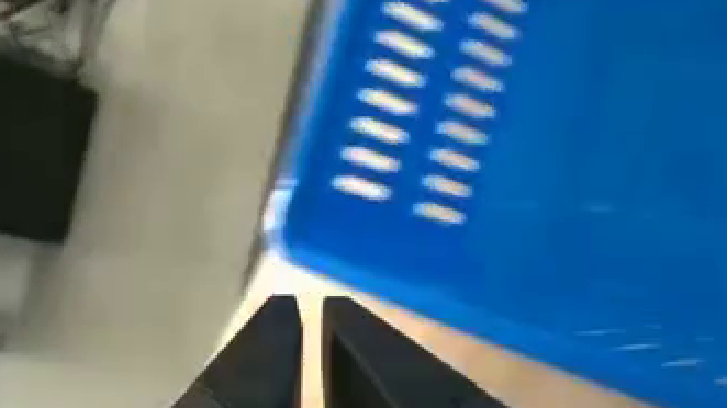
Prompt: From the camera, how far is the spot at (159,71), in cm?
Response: roughly 232.2cm

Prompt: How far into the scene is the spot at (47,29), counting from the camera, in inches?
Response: roughly 111.0in

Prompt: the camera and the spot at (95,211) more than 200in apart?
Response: no

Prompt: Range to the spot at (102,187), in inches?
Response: roughly 94.6in

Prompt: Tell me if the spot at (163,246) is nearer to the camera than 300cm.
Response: yes

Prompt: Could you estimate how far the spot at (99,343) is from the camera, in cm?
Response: roughly 218.8cm

